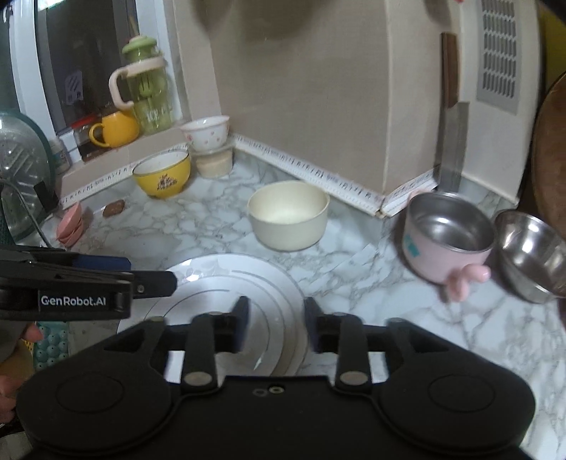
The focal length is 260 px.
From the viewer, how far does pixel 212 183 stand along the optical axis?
57.3 centimetres

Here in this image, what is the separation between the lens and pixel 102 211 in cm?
53.0

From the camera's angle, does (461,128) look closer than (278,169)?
Yes

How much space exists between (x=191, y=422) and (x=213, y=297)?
0.854ft

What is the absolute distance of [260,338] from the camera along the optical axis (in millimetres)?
251

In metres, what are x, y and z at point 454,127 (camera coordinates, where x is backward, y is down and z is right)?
(-0.336, -0.166, 0.275)

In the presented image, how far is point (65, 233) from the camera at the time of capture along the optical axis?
41.5cm

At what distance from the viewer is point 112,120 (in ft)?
1.59

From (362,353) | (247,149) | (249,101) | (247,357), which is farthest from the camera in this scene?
(247,149)

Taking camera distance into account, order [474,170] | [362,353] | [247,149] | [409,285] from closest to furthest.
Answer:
[362,353] → [409,285] → [474,170] → [247,149]

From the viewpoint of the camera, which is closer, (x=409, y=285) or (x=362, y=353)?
(x=362, y=353)

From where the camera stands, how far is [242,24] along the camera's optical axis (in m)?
0.38

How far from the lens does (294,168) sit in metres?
0.45

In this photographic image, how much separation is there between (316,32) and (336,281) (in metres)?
0.33

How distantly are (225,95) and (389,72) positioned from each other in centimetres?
44.2

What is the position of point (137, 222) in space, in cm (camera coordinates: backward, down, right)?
(-47.4, -1.8, -29.0)

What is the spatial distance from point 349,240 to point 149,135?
0.53 metres

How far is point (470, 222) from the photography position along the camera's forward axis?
0.981ft

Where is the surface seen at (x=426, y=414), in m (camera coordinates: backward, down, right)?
(-0.039, 0.038, 0.030)

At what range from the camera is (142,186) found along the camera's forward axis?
49.6 cm

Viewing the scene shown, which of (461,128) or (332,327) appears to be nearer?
(332,327)

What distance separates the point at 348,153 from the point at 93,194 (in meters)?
0.56

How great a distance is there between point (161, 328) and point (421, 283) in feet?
1.02
